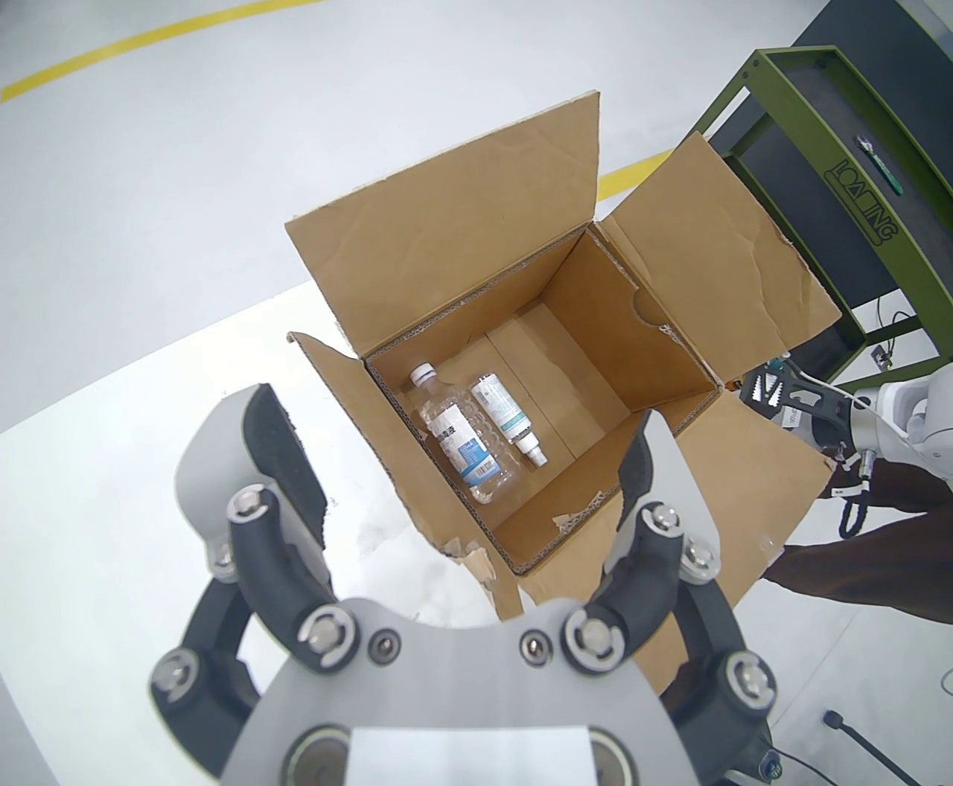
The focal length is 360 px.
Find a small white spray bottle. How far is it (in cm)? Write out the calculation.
Pixel: (505, 418)
Endpoints: (479, 378), (544, 464)
Size in the image = √((544 − 479)² + (464 − 378)²) = 108 px
True size ≈ 14.0 cm
Depth = focal length × true size / size in the image = 360 × 14.0 / 108 = 46.7 cm
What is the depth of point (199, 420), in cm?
42.2
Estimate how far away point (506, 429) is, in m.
0.46
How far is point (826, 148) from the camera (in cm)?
54.8
